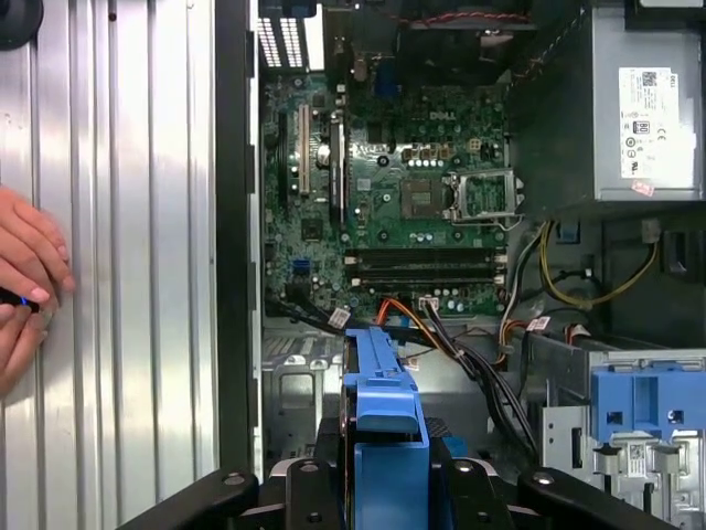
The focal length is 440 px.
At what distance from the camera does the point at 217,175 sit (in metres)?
0.28

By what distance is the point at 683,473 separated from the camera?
0.30 metres

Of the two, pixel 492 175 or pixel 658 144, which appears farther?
pixel 492 175

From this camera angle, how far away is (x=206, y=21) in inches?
18.07

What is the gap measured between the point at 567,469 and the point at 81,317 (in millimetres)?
468

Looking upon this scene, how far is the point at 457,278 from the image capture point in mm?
436

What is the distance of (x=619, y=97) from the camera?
30.5 centimetres

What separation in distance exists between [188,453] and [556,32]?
0.52m

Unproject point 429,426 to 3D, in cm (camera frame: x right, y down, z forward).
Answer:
(2.7, 5.3, 14.7)

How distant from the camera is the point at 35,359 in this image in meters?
0.45

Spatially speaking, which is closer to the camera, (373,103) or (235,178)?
(235,178)

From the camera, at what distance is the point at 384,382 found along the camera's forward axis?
14.4 cm

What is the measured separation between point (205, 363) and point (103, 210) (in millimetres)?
193

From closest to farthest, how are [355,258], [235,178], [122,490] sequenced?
[235,178] → [355,258] → [122,490]

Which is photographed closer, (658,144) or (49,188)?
(658,144)

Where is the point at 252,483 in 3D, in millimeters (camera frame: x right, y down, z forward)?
(-24, 52, 106)

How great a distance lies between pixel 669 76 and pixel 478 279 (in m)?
0.22

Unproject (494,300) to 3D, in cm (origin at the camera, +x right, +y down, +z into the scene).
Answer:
(14.7, 3.1, 44.6)

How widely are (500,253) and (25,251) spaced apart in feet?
1.49

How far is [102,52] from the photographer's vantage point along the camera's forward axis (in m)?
0.46

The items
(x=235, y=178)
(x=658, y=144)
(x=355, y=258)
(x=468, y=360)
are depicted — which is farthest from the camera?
(x=355, y=258)

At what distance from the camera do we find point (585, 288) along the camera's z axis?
0.45 metres

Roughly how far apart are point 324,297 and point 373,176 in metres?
0.13
